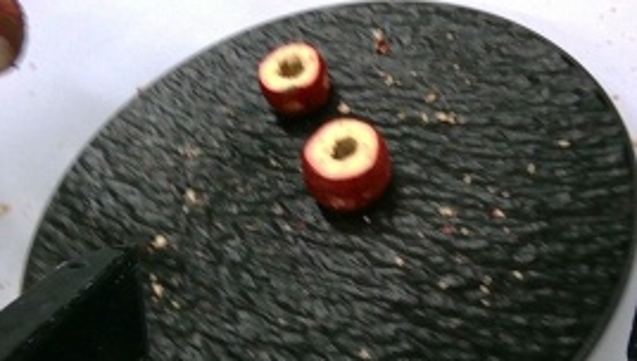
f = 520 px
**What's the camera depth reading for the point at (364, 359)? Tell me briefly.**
About 5.5 inches.

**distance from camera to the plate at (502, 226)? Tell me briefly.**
That's 6.1 inches.

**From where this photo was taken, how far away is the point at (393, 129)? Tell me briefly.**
7.9 inches.

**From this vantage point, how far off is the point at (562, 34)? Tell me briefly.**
Somewhere near 8.8 inches.

